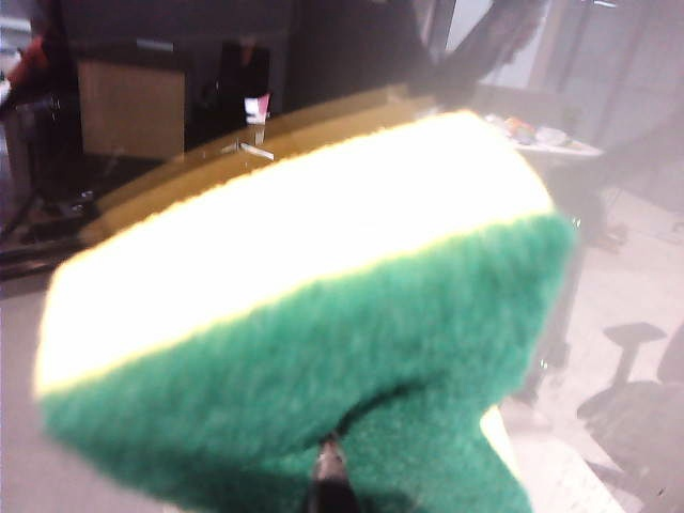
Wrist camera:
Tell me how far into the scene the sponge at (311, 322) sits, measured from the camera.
The camera is 75 millimetres from the sponge at (311, 322).
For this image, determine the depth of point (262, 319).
Close to 74 millimetres.
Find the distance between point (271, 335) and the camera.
The camera is 74 millimetres from point (271, 335).
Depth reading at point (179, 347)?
About 73 millimetres.
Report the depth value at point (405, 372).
It's about 83 millimetres away.
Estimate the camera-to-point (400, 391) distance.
87 millimetres.
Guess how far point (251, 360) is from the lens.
Point (251, 360) sits about 74 millimetres away.
